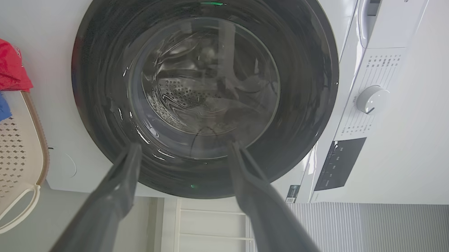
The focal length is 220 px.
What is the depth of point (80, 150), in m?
0.56
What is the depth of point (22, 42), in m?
0.43
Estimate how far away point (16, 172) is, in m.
0.46
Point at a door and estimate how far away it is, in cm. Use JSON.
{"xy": [96, 91], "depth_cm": 42.6}
